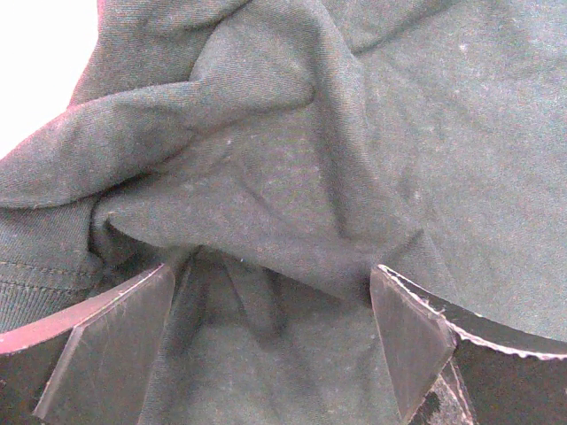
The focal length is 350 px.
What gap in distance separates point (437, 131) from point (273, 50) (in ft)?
0.29

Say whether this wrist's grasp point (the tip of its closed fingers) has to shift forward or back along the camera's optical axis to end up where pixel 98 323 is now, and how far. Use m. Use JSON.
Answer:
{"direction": "back", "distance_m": 0.060}

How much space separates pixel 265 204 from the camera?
0.553ft

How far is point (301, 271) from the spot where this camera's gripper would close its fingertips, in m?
0.01

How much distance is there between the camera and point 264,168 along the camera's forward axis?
0.551 ft

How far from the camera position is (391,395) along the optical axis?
18.2cm

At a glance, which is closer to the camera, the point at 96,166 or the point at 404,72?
the point at 96,166

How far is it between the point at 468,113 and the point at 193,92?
130 millimetres

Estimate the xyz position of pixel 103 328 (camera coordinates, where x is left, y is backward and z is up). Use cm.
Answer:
(4.9, -9.1, -3.0)

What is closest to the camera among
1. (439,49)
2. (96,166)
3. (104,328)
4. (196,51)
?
(104,328)

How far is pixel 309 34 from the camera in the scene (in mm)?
149

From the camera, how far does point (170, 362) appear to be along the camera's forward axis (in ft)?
0.56

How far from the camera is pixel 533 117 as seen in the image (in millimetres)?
169

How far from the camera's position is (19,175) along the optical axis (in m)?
0.11

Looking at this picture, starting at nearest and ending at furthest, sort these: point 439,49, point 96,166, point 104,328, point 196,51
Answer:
point 104,328 → point 96,166 → point 196,51 → point 439,49

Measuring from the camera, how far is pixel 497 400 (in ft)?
0.20

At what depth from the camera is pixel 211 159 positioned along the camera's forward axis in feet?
0.53

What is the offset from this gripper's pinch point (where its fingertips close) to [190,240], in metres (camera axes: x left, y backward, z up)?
(0.033, 0.007, 0.014)

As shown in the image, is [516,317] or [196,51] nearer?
[196,51]

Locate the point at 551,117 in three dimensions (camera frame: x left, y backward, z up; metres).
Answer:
(-0.130, -0.169, 0.049)

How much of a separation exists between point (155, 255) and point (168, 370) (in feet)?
0.21

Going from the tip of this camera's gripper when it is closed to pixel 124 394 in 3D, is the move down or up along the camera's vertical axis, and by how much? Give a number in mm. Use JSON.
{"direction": "down", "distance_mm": 29}

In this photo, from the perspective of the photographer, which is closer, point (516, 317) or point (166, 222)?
point (166, 222)

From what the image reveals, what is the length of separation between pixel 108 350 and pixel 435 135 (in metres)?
0.16

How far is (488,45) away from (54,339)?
0.672ft

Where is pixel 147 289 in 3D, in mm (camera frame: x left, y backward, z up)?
(49, -120, -26)

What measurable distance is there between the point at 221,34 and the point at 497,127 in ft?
0.45
